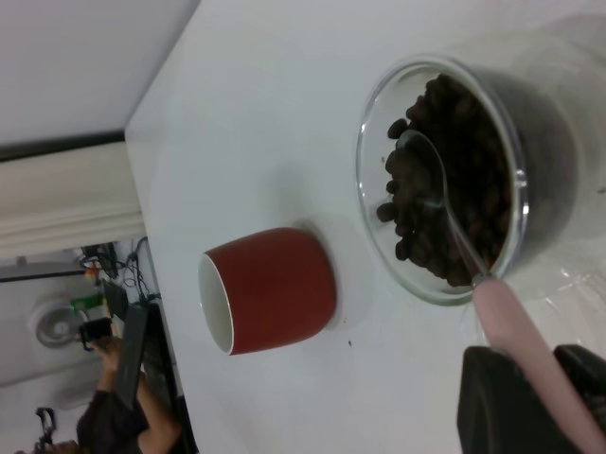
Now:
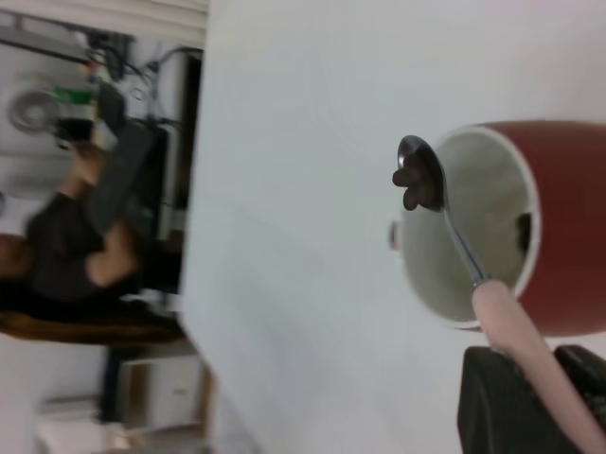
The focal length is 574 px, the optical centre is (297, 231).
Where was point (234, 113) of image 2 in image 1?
[174, 275]
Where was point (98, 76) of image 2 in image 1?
[102, 278]
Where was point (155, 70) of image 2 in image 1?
[135, 259]
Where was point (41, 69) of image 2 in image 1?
[54, 290]
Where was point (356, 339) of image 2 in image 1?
[274, 399]
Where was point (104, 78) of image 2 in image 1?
[106, 279]
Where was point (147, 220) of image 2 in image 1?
[164, 384]
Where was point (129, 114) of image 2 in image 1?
[130, 301]
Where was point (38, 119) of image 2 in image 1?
[64, 333]
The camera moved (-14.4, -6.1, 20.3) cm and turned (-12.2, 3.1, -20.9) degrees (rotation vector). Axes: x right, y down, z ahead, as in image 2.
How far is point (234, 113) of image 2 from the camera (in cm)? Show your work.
In image 1: (174, 275)
Lens distortion: small
Corrected for the turn = (174, 275) rotated by (12.2, -3.1, 20.9) degrees = (154, 100)
Parallax in x = 154 - 234 = -80 px
Pixels from centre = 154 - 297 = -143 px
Depth = (focal length · move right - pixels from centre · move ahead) / parallax = (574 · (-14.4) - (-143) · 20.3) / (-80) = (-8265.6 - (-2902.9)) / (-80) = -5362.7 / (-80) = 67.0 cm
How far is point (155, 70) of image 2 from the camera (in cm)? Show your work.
In image 1: (135, 259)
Lens distortion: small
Corrected for the turn = (135, 259) rotated by (12.2, -3.1, 20.9) degrees = (121, 70)
Parallax in x = 121 - 155 = -34 px
Pixels from centre = 121 - 297 = -176 px
Depth = (focal length · move right - pixels from centre · move ahead) / parallax = (574 · (-14.4) - (-176) · 20.3) / (-34) = (-8265.6 - (-3572.8)) / (-34) = -4692.8 / (-34) = 138.0 cm
